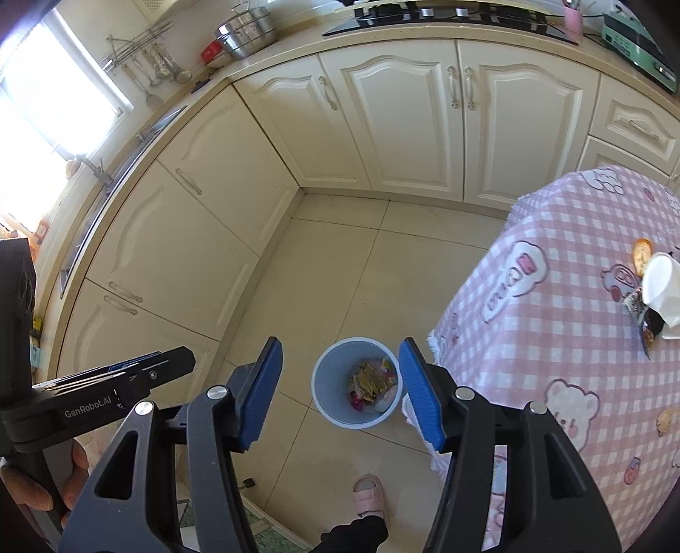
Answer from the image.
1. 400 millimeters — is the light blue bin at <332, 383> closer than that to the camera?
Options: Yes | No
No
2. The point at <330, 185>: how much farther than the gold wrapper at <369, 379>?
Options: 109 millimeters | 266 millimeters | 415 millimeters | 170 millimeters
415 millimeters
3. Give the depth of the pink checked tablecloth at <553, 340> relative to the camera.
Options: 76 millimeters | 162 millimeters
162 millimeters
